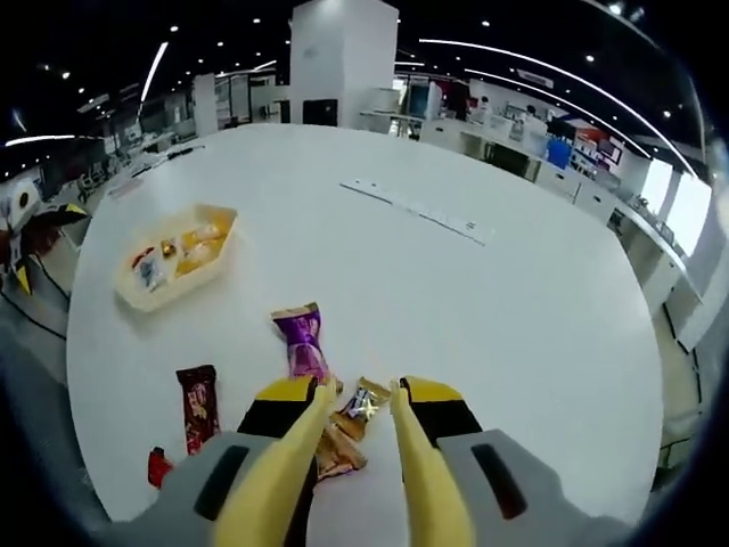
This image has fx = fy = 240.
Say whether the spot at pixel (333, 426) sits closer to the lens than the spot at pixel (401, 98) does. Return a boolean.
true
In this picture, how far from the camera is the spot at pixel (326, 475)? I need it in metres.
0.11
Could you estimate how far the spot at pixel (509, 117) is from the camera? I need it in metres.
4.30
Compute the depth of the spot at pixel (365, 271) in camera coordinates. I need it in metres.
0.27
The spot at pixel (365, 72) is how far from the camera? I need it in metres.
2.22
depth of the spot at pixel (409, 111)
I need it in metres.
2.05
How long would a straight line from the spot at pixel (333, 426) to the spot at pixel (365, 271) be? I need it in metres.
0.17
